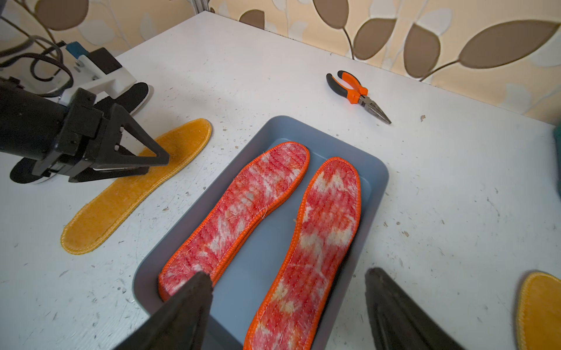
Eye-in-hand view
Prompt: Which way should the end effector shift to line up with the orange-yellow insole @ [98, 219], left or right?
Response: left

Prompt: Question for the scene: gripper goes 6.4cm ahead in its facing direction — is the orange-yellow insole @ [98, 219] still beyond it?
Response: yep

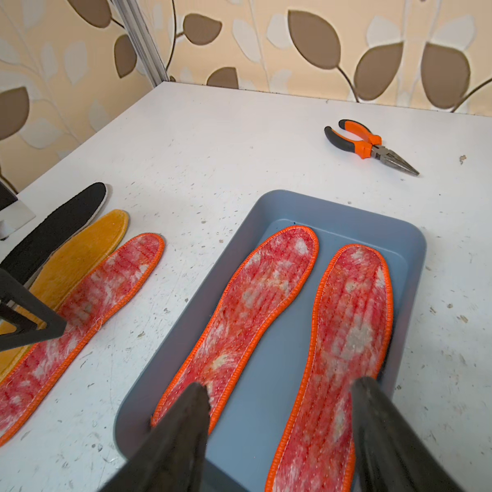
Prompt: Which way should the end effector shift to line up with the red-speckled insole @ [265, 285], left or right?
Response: left

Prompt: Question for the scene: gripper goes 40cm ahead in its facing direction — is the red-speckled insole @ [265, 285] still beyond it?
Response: nope

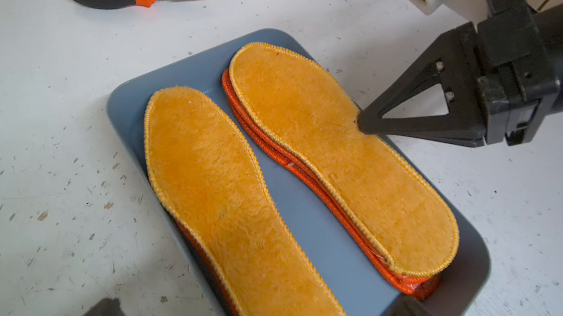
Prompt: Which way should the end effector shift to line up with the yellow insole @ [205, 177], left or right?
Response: left

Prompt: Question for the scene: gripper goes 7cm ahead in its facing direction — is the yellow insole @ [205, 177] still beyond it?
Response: yep

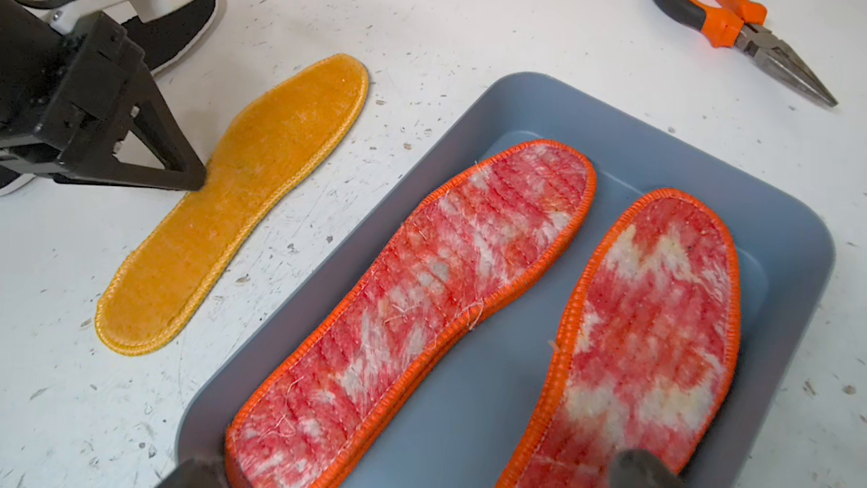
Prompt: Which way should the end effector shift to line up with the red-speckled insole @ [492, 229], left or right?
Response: right

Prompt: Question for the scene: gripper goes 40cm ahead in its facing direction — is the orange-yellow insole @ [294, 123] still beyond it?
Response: nope

